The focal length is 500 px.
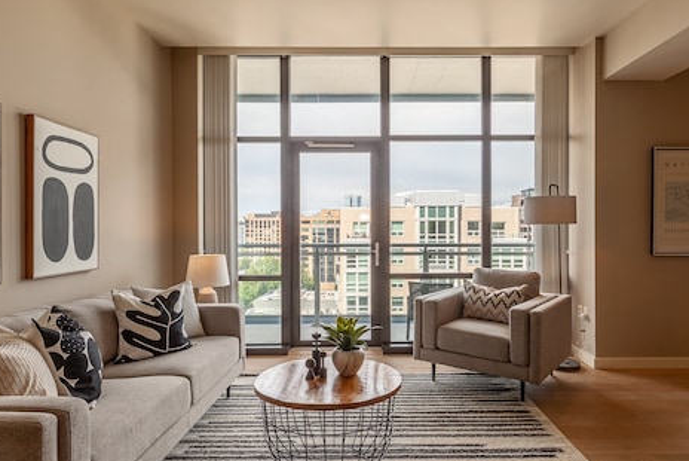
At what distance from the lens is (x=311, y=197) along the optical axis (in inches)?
190

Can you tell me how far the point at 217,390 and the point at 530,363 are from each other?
6.73 ft

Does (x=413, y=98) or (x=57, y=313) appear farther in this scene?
(x=413, y=98)

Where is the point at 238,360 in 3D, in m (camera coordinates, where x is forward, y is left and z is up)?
(3.47, 0.74, -0.91)

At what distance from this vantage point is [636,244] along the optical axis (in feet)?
14.3

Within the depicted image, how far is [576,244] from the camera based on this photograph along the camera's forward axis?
4683 mm

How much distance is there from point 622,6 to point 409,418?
10.9 feet

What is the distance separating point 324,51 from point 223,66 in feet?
3.12

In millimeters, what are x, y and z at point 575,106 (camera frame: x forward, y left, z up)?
(4732, -2123, 1144)

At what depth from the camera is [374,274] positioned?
4870mm

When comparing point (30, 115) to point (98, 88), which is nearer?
point (30, 115)

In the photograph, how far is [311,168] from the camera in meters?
4.83

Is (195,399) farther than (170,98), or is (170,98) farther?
(170,98)

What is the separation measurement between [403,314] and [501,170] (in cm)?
168

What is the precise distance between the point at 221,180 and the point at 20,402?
10.6 ft

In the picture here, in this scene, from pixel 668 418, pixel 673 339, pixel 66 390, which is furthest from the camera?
pixel 673 339

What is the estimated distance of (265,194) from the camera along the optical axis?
479cm

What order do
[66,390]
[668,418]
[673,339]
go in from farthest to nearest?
1. [673,339]
2. [668,418]
3. [66,390]

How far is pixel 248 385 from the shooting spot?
376cm

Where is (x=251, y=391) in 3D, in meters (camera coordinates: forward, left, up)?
(3.64, 0.68, -1.18)

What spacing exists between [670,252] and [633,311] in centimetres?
58

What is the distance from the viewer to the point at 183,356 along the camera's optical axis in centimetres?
289

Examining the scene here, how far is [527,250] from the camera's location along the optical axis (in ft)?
16.1
